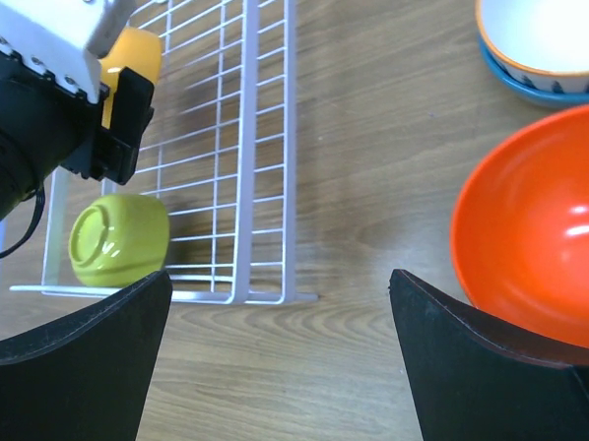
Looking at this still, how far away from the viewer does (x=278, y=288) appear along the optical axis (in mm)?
351

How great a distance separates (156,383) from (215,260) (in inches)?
6.31

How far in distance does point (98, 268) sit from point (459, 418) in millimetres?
336

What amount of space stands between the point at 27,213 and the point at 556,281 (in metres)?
0.783

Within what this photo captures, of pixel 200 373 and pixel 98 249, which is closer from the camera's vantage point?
pixel 98 249

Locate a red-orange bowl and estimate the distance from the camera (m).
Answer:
[538, 236], 0.196 m

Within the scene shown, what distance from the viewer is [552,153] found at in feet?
0.597

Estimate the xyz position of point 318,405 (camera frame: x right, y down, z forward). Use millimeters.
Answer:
(20, 151, 312)

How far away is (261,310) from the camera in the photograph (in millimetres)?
359

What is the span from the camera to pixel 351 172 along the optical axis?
0.328 m

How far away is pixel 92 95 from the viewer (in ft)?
0.750

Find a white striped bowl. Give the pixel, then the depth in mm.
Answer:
(548,30), 213 mm

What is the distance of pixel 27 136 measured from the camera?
0.219 metres

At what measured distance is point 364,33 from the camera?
1.120 ft

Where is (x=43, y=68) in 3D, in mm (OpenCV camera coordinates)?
(-145, -88, 222)

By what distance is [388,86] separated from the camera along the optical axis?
0.321 m

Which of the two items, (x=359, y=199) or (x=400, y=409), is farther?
(x=359, y=199)

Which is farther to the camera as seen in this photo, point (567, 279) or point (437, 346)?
point (567, 279)

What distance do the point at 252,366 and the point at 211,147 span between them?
0.237 m
